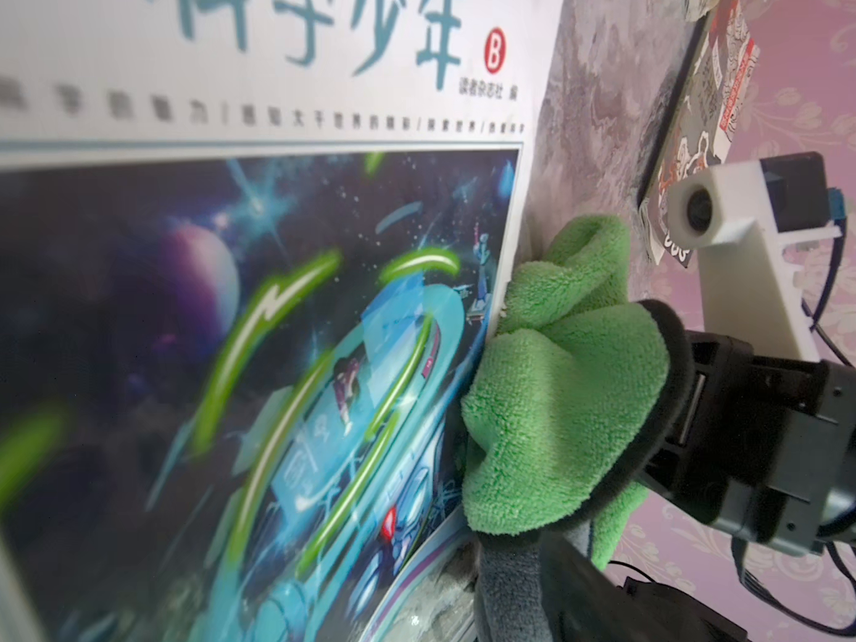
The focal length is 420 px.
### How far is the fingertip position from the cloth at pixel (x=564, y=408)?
9.9cm

